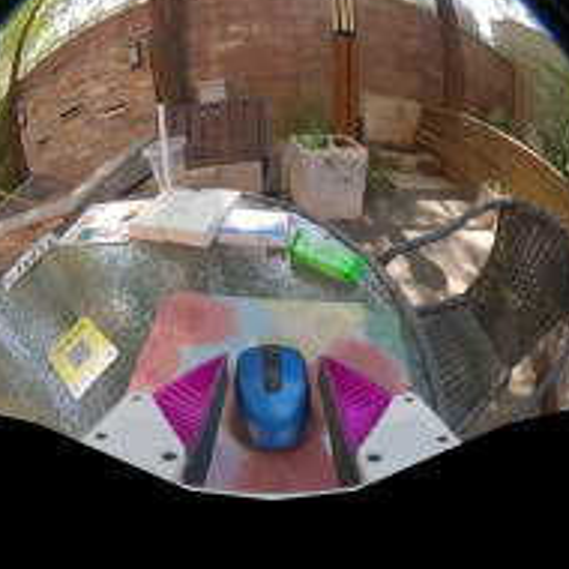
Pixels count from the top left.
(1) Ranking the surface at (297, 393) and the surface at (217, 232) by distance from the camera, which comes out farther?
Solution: The surface at (217, 232)
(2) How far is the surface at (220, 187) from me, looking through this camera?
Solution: 206.1 centimeters
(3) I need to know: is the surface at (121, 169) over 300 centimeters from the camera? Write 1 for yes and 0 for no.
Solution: 0
